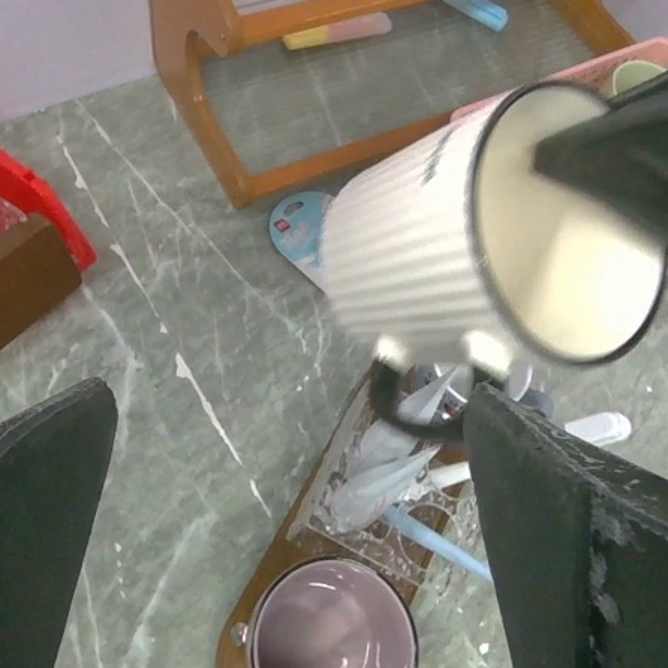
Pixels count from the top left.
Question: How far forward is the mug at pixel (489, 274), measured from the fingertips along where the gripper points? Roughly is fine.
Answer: about 40 mm

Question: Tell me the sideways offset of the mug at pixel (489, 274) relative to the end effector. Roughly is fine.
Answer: right: 54 mm

